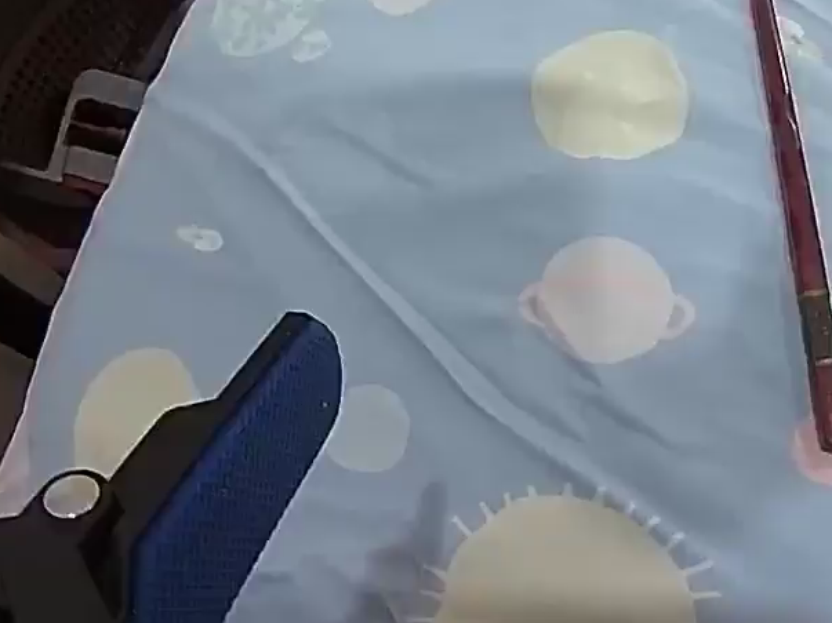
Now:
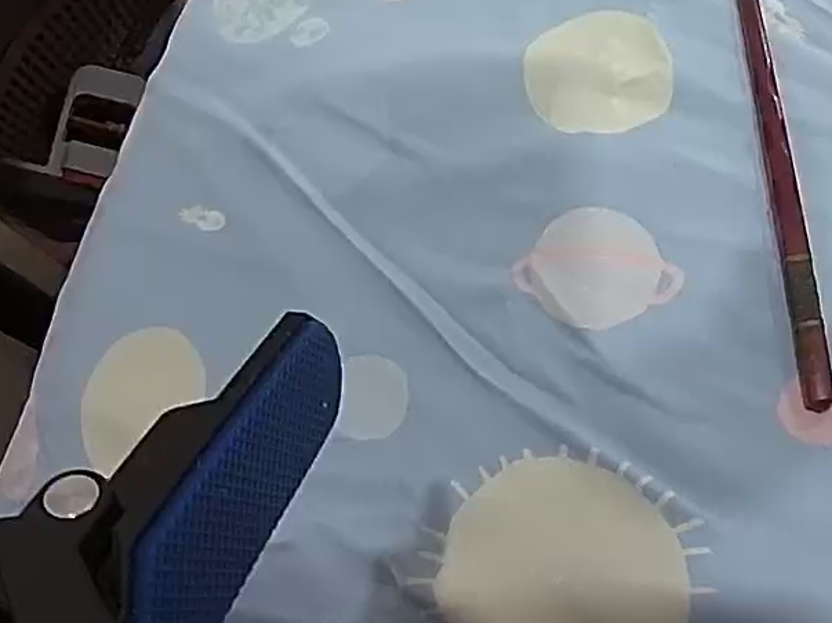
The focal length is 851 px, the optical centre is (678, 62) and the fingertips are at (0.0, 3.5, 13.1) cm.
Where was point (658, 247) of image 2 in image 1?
[670, 279]
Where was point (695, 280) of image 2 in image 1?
[707, 314]
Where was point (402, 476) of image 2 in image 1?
[401, 509]
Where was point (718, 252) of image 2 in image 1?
[731, 286]
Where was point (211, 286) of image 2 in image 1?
[206, 305]
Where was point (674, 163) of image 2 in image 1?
[687, 191]
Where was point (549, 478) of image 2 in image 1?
[554, 518]
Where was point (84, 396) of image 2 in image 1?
[77, 416]
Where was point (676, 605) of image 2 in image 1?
out of view
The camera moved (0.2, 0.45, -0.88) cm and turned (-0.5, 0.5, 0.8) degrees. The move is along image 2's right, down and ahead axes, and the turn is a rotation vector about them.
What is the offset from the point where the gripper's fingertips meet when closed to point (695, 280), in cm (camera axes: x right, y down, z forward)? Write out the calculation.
In image 1: (707, 314)
Lens distortion: too large to triangulate
Estimated depth ≈ 21.6 cm
Right of the camera ≈ 0.4 cm
Down from the camera ≈ 5.7 cm
From the fingertips = (right, down, depth) - fingertips = (0.4, 5.7, 21.6) - (0.0, 3.5, 13.1) = (0.4, 2.2, 8.5) cm
Between the fingers? no
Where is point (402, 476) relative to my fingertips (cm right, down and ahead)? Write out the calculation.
In image 1: (401, 509)
Lens distortion: too large to triangulate
Estimated depth ≈ 18.9 cm
Right of the camera ≈ -7.0 cm
Down from the camera ≈ 10.5 cm
From the fingertips = (right, down, depth) - fingertips = (-7.0, 10.5, 18.9) - (0.0, 3.5, 13.1) = (-7.0, 7.0, 5.8) cm
Between the fingers? no
